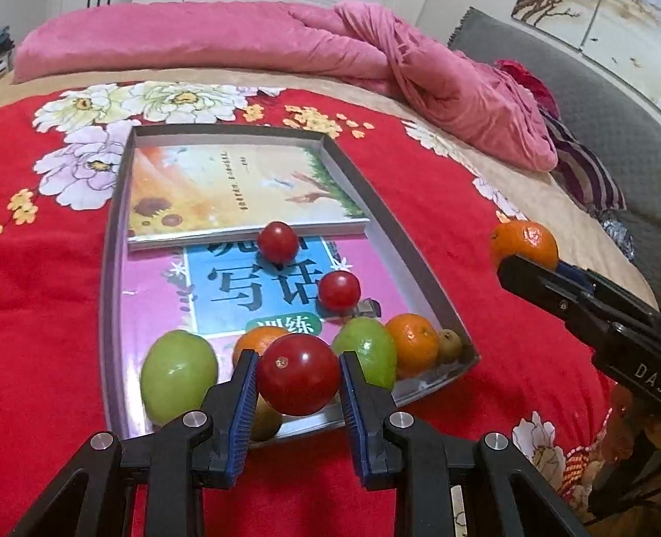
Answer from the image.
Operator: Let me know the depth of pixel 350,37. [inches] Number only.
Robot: 31.7
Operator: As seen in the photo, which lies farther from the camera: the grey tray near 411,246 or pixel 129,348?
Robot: grey tray near 411,246
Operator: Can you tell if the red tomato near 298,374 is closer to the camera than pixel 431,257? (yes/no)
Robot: yes
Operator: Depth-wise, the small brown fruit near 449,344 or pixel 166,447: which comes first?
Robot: pixel 166,447
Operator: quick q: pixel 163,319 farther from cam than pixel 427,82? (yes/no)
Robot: no
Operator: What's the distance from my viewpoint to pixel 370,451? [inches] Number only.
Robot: 2.7
